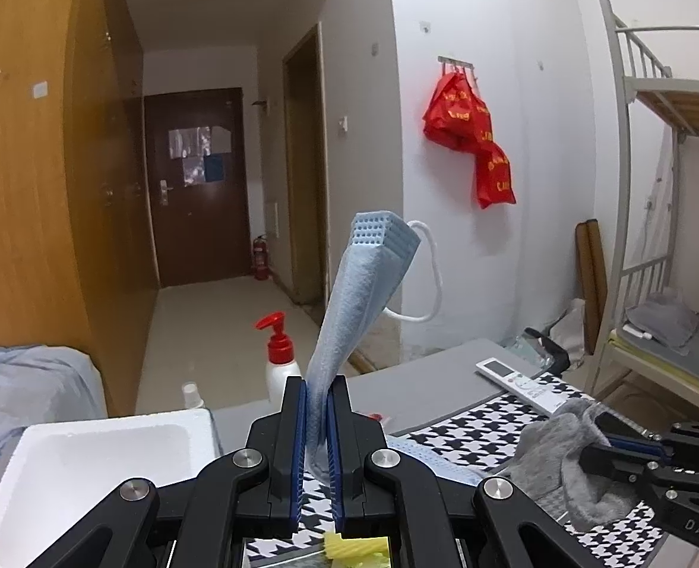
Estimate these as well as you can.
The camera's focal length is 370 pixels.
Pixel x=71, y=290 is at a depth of 106 cm.
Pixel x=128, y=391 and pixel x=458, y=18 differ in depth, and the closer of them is pixel x=458, y=18.
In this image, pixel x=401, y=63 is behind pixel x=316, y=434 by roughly 115 cm.
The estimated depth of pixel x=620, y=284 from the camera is 134 cm.
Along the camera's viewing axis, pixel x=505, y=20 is 140 cm out.
